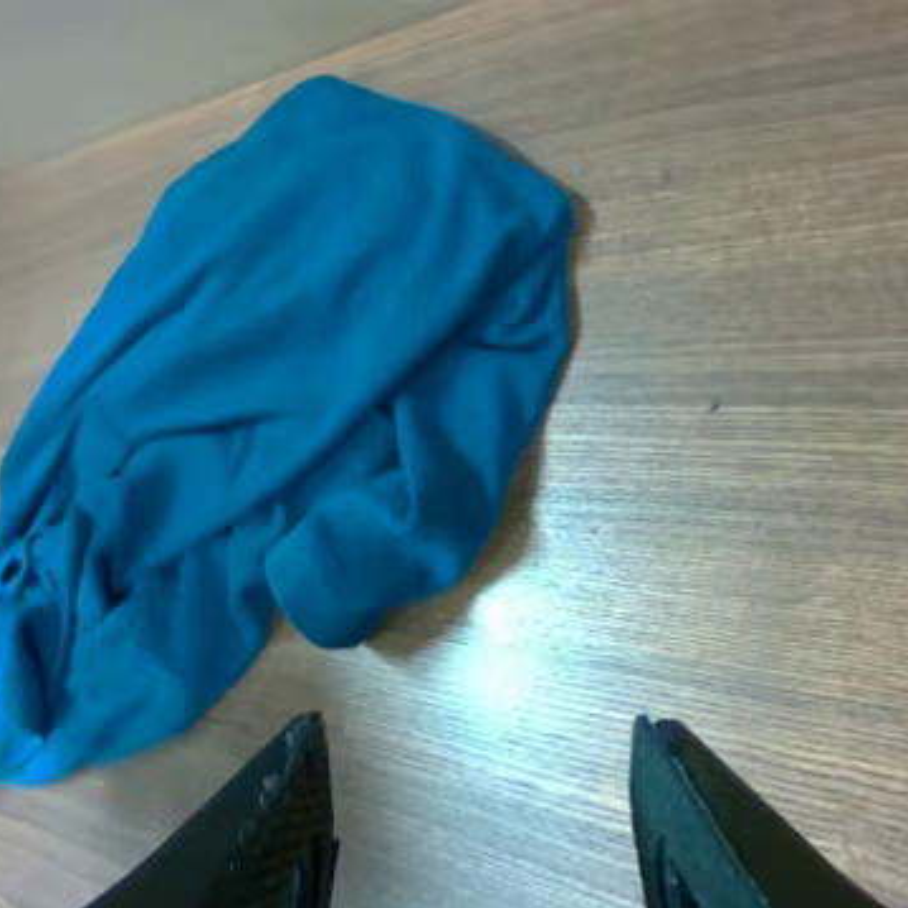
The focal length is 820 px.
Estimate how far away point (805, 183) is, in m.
0.306
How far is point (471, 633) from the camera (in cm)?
32.6
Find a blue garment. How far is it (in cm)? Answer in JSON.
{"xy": [282, 421], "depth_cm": 38.7}
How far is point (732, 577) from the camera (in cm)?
27.9
